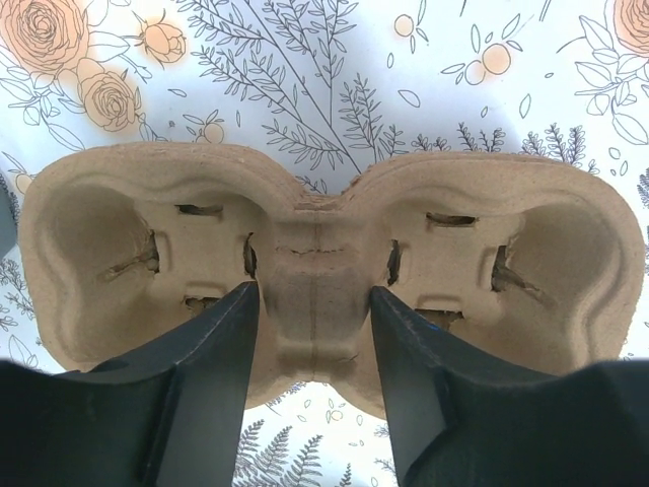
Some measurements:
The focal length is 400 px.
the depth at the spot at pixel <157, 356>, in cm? 8.1cm
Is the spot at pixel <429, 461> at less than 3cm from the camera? no
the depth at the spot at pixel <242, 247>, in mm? 172mm
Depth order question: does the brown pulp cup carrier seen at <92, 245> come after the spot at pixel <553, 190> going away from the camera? yes
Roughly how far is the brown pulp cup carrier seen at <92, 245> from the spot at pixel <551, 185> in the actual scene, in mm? 161mm
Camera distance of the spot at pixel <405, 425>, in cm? 9.0cm
